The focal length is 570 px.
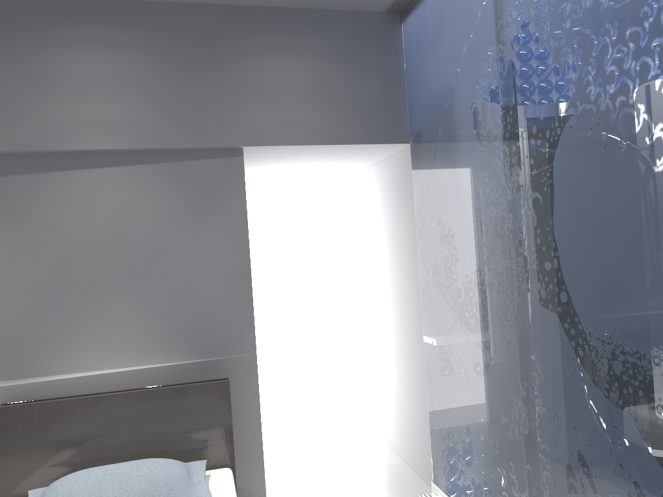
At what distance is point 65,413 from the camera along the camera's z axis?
263 centimetres

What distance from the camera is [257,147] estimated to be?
3.09 metres

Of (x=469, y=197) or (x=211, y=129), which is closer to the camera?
(x=469, y=197)

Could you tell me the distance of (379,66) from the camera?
323cm

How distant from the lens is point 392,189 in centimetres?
365

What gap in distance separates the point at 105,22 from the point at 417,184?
181cm

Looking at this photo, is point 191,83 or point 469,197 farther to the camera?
point 191,83

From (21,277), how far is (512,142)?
2.35 m

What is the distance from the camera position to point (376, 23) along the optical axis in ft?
10.6

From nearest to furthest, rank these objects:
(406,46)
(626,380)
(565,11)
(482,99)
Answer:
1. (626,380)
2. (565,11)
3. (482,99)
4. (406,46)

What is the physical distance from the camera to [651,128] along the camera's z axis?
1523 millimetres

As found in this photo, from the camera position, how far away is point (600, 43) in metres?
1.69

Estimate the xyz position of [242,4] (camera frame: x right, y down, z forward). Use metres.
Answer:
(-0.47, -1.29, 3.04)

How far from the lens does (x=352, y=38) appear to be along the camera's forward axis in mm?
3197

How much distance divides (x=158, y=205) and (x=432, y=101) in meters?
1.50

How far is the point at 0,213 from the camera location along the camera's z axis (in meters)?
2.78

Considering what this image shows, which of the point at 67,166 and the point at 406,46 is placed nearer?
the point at 67,166

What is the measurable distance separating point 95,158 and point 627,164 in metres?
2.39

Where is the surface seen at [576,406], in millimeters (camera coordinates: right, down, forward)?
(814, 524, 1907)

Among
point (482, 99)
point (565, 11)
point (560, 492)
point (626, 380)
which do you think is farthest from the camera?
point (482, 99)

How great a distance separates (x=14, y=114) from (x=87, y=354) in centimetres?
121

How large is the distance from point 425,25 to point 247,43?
3.06ft

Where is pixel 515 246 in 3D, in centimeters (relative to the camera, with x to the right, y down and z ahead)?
(71, -1, 221)
